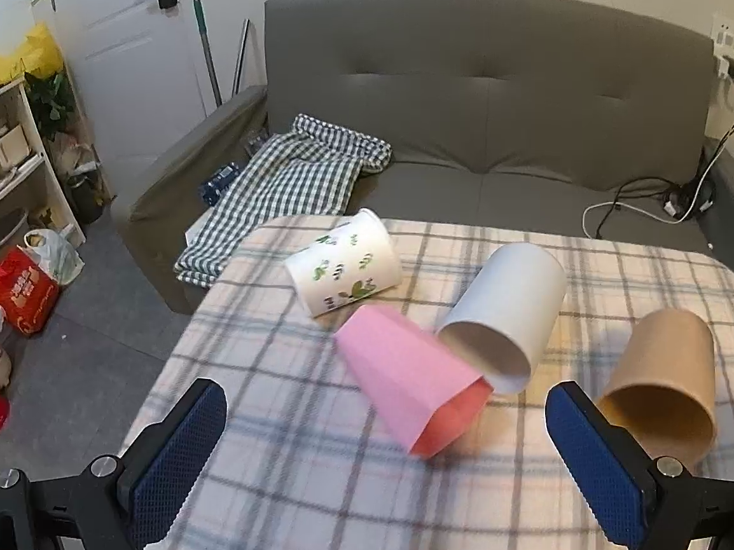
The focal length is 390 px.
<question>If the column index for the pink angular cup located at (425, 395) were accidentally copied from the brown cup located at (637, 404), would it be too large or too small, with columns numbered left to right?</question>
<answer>too large</answer>
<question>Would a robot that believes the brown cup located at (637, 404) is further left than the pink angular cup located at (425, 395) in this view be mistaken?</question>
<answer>yes</answer>
